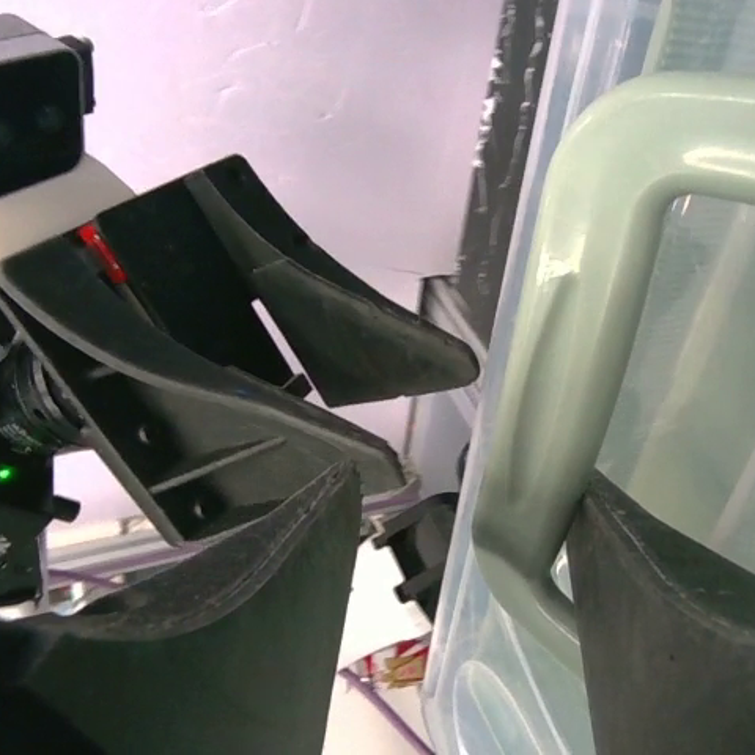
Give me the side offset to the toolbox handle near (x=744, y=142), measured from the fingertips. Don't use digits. right by forty-four millimetres
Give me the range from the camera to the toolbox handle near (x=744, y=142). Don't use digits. ninety millimetres
